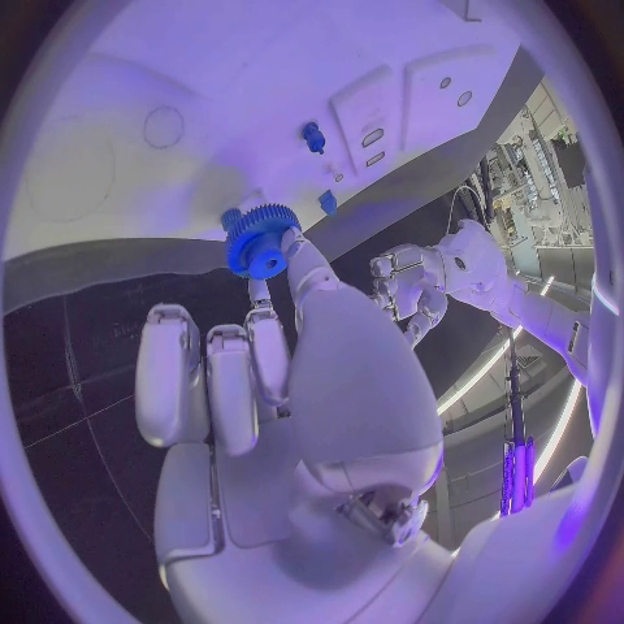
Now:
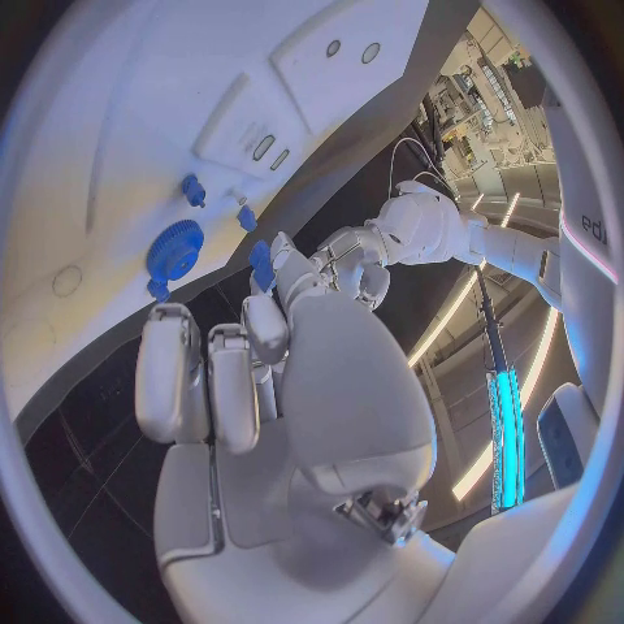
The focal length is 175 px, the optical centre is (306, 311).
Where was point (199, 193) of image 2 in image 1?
[320, 140]
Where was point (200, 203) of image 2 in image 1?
[319, 150]
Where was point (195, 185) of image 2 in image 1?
[317, 134]
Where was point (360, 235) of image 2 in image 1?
[423, 255]
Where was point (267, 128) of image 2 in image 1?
[383, 120]
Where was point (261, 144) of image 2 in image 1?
[372, 134]
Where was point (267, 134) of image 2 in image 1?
[380, 127]
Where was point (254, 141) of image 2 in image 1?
[370, 126]
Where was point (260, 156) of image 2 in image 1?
[366, 145]
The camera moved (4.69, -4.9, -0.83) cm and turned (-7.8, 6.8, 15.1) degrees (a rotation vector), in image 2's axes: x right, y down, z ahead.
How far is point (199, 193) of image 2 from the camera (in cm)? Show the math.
Match in image 1: (320, 140)
Lens distortion: too large to triangulate
Depth ≈ 10.1 cm
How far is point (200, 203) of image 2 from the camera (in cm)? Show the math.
Match in image 1: (319, 150)
Lens distortion: too large to triangulate
Depth ≈ 10.4 cm
